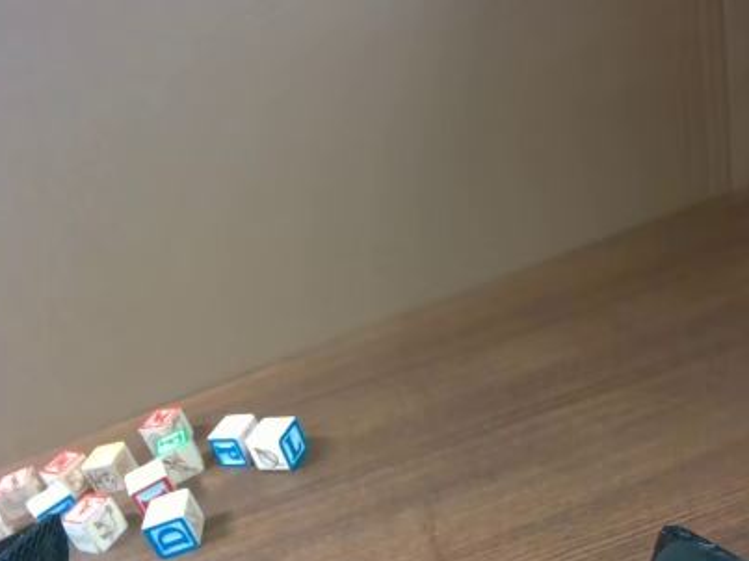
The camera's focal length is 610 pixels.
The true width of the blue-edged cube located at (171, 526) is 4 cm.
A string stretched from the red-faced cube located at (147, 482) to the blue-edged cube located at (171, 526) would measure 6 cm.
